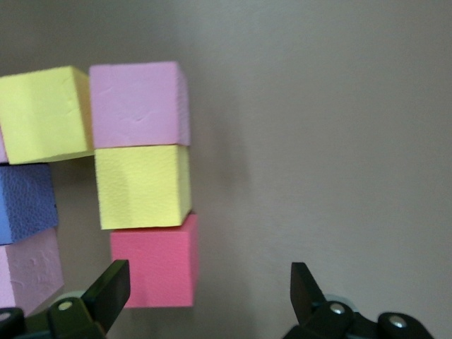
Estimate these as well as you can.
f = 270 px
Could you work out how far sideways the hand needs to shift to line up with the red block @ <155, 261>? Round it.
left 4 cm
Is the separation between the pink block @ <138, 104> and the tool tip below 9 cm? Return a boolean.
false
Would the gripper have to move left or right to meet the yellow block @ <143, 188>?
left
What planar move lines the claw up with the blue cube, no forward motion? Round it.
left 15 cm, up 3 cm
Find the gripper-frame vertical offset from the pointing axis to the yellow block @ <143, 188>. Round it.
up 5 cm
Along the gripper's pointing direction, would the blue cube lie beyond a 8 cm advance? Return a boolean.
false
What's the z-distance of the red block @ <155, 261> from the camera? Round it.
20 cm
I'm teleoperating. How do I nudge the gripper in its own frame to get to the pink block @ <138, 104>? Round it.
left 5 cm, up 11 cm, forward 4 cm
